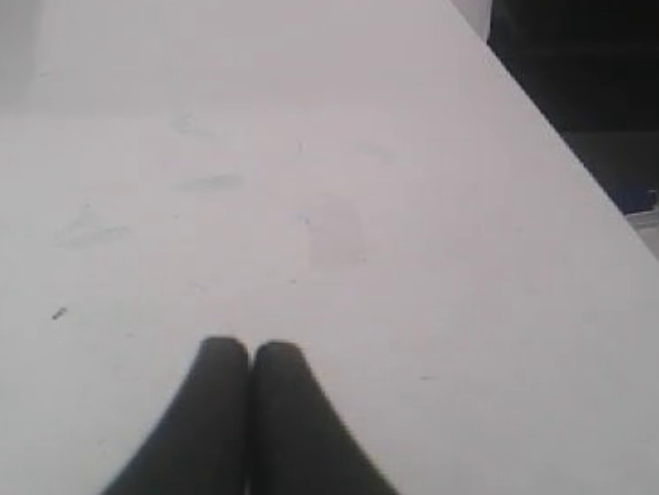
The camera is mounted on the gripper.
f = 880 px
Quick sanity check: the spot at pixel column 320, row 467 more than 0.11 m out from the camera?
no
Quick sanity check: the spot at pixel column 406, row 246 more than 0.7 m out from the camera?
no
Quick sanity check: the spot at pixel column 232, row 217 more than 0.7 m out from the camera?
no
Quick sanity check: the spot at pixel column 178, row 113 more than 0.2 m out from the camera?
yes
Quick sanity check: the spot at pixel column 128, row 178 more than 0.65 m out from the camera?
no
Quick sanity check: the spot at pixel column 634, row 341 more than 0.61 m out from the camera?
no
